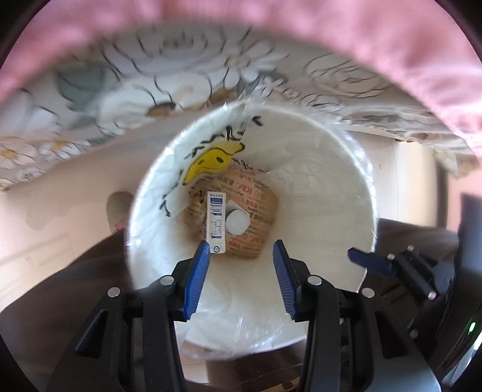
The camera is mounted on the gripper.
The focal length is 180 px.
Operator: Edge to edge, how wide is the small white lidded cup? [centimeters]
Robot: about 4.5 centimetres
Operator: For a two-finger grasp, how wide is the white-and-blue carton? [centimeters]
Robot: about 3.9 centimetres
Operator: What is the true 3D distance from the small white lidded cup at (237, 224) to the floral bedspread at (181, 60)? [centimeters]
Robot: about 31.1 centimetres
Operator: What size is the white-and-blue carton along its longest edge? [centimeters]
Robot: about 12.1 centimetres
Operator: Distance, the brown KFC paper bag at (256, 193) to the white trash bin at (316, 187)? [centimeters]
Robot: about 19.3 centimetres
